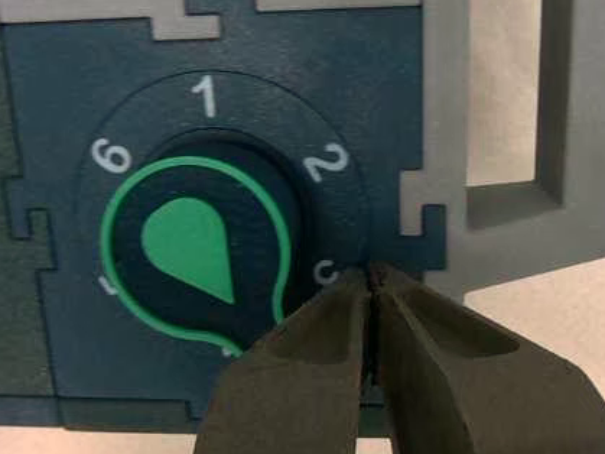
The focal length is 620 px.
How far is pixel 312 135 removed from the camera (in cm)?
14.2

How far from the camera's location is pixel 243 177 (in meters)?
0.126

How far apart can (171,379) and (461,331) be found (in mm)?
94

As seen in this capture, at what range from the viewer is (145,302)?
0.457 ft

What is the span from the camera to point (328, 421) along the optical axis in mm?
74

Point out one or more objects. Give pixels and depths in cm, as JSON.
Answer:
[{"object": "knob", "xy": [191, 249], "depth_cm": 13.2}]

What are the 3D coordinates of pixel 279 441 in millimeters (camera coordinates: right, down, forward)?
(-2, 25, 73)

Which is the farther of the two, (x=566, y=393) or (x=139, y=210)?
(x=139, y=210)

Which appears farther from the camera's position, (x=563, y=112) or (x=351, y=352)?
(x=563, y=112)

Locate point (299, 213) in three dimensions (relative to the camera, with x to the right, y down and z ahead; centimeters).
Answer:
(0.0, -0.3, 14.4)

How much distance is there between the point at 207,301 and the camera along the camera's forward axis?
13.8 centimetres

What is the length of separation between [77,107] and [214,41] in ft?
0.123

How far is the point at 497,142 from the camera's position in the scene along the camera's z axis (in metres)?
0.223

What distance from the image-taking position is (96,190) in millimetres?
154

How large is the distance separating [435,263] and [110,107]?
0.283 feet

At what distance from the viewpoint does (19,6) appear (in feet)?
0.467

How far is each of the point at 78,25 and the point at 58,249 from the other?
5.7 centimetres

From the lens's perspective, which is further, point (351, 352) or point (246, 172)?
point (246, 172)
